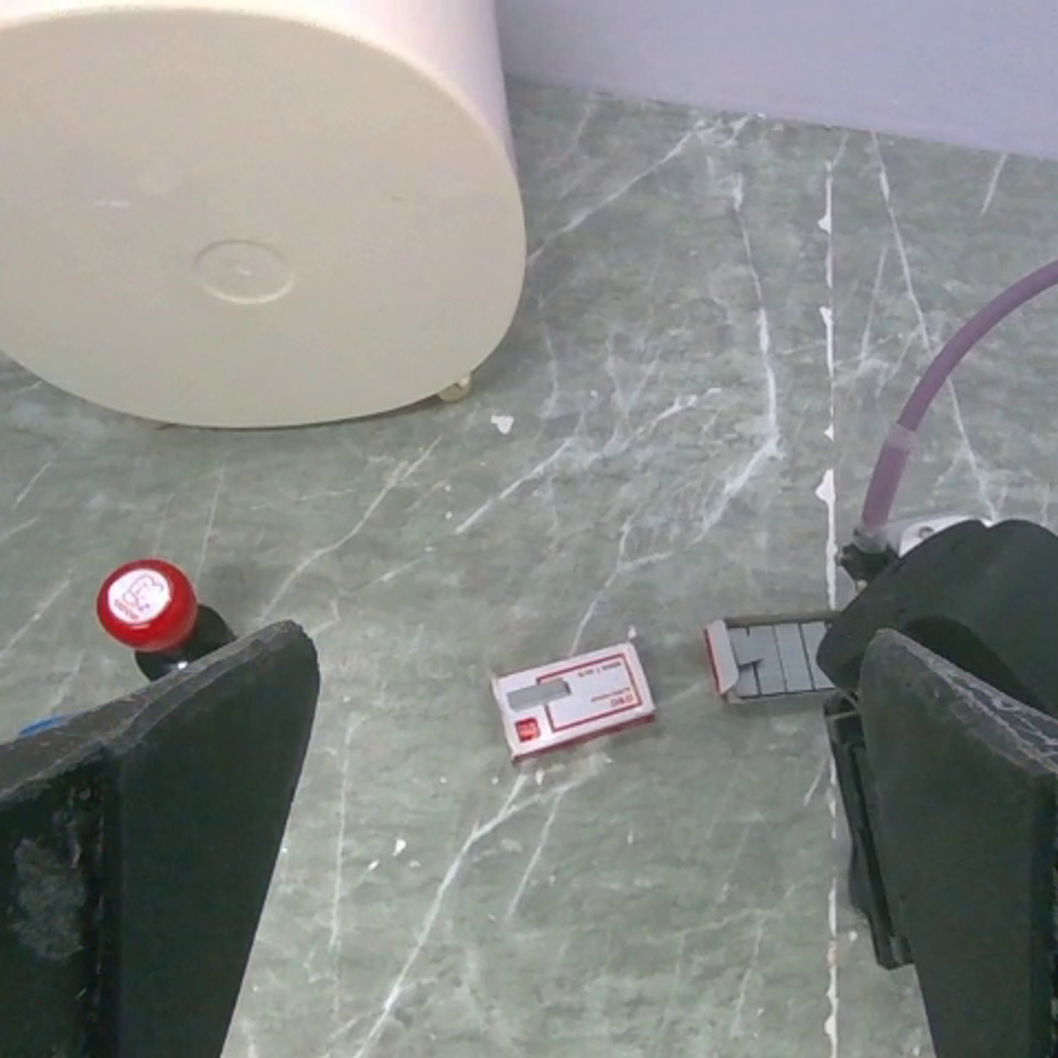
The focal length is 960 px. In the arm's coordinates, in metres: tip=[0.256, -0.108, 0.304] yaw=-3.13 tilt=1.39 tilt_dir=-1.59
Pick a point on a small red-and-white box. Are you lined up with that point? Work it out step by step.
Small red-and-white box: at (569, 699)
Where the gripper would land if it went straight down: (524, 901)
Offset right in the image ≈ 0.016 m
Offset up in the image ≈ 0.085 m
Image right, in the arm's axes = (cos(yaw), sin(yaw)) = (cos(-3.13), sin(-3.13)) = (-1.000, -0.012)
Image up, in the arm's axes = (-sin(yaw), cos(yaw)) = (0.012, -1.000)
Move = offset right × image right + offset up × image up = 0.016 × (-1.000, -0.012) + 0.085 × (0.012, -1.000) = (-0.015, -0.085) m
Target = tip + move = (0.256, -0.108) + (-0.015, -0.085) = (0.241, -0.193) m
Distance to move = √((-0.015)² + (-0.085)²) = 0.086 m
Lined up (within 0.02 m)? 0.086 ≥ 0.02, so no
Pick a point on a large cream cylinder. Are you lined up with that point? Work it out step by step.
Large cream cylinder: at (201, 192)
Where the gripper would land if it went straight down: (524, 901)
Offset right in the image ≈ -0.134 m
Offset up in the image ≈ 0.214 m
Image right, in the arm's axes = (cos(yaw), sin(yaw)) = (cos(-3.13), sin(-3.13)) = (-1.000, -0.012)
Image up, in the arm's axes = (-sin(yaw), cos(yaw)) = (0.012, -1.000)
Move = offset right × image right + offset up × image up = -0.134 × (-1.000, -0.012) + 0.214 × (0.012, -1.000) = (0.137, -0.212) m
Target = tip + move = (0.256, -0.108) + (0.137, -0.212) = (0.393, -0.320) m
Distance to move = √(0.137² + (-0.212)²) = 0.252 m
Lined up (within 0.02 m)? 0.252 ≥ 0.02, so no
